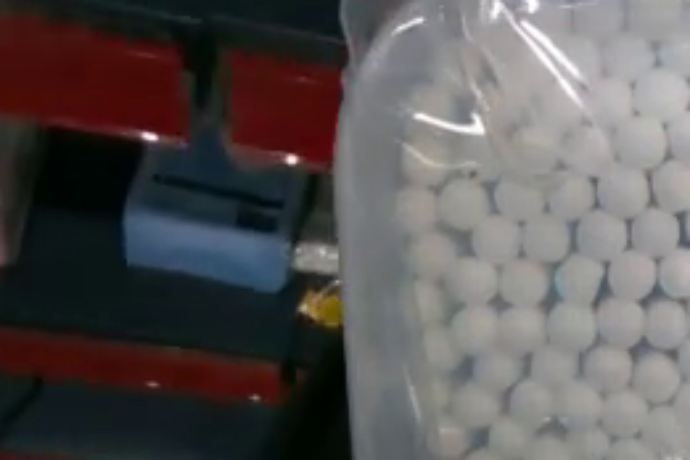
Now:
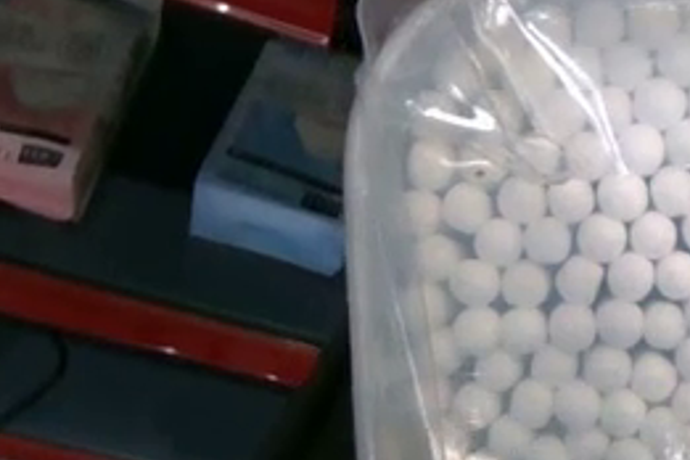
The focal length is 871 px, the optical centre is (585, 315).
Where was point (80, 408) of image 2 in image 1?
[64, 420]
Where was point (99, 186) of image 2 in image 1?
[27, 228]
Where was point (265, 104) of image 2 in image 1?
hidden
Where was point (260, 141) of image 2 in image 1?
[185, 162]
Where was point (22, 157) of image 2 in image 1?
out of view
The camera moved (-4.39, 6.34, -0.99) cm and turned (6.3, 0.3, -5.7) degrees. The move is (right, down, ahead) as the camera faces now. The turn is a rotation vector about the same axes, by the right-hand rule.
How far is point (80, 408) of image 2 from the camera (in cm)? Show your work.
Match in image 1: (64, 420)
Lens distortion: small
With the camera's turn undone = (64, 420) rotated by (-6.3, -0.3, 5.7) degrees = (36, 465)
Shift in y = 465 − 408 = 57 px
Pixels from centre = 465 − 315 = 150 px
Depth = (focal length × move down − pixels from centre × move ahead) ÷ shift = (871 × 6.34 − 150 × (-0.99)) ÷ 57 = (5522.14 − (-148.5)) ÷ 57 = 5670.64 ÷ 57 = 99.5 cm
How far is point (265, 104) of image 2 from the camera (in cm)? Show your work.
Match in image 1: hidden, so can't triangulate
Depth by eye ≈ 70.2 cm
